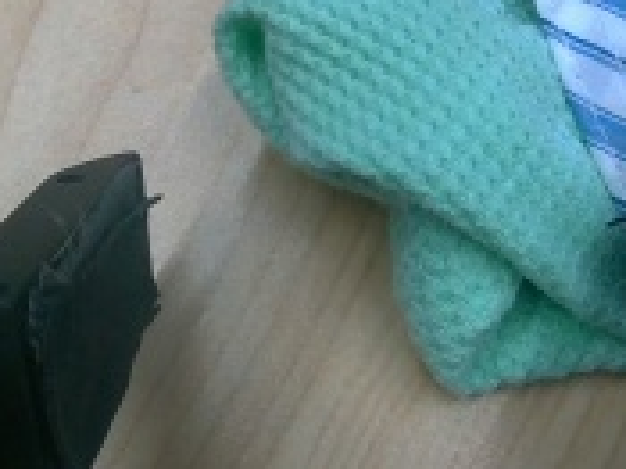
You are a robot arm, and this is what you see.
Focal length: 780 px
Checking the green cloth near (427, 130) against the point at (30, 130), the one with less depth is the green cloth near (427, 130).
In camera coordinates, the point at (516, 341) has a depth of 9.6 cm.
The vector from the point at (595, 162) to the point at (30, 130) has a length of 8.1 cm.
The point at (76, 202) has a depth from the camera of 8.2 cm.
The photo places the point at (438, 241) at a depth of 8.5 cm.
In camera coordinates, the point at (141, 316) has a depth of 9.8 cm.
